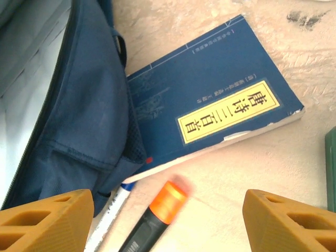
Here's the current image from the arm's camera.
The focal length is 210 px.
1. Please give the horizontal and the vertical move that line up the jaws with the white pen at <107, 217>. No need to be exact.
left by 66 mm, down by 119 mm
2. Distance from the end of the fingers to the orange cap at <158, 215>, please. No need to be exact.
119 mm
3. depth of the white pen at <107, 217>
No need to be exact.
224 mm
